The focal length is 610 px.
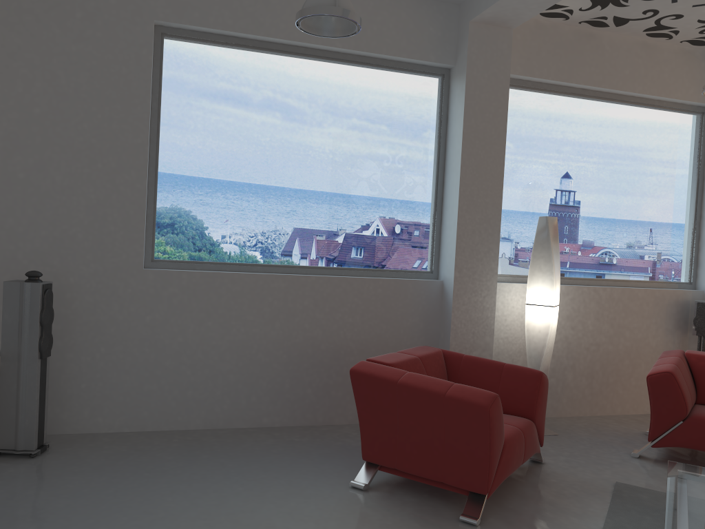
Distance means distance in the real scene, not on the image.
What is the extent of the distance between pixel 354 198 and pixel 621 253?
2.71 meters

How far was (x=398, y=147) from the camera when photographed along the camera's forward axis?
5.12 m

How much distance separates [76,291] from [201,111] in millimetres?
1604

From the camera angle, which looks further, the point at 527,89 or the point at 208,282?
the point at 527,89

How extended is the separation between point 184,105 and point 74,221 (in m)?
1.17

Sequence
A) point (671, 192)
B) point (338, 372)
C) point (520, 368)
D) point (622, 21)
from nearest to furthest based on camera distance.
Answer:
1. point (520, 368)
2. point (338, 372)
3. point (622, 21)
4. point (671, 192)

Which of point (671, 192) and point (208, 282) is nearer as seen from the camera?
point (208, 282)

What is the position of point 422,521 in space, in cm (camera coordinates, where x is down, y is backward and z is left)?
(138, -328, -38)

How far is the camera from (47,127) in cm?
424

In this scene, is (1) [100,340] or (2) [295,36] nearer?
(1) [100,340]

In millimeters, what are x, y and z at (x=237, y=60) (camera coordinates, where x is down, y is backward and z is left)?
(-1575, -4712, 890)

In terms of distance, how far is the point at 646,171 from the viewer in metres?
5.86

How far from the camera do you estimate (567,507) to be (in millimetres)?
3567

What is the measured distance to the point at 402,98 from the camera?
5.11 metres

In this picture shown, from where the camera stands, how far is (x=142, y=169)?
14.5 ft

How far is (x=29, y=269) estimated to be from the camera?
4.25 meters

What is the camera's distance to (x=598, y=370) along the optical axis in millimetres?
5659

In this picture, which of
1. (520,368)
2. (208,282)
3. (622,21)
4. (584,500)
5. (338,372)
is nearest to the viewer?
(584,500)

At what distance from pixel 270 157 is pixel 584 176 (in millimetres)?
2925

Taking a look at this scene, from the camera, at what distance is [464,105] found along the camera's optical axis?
4.92 m

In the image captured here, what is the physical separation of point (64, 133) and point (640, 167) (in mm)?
5025

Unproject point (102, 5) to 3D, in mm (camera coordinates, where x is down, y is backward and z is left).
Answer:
(-1825, -4299, 1762)

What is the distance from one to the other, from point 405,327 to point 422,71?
2.15 metres
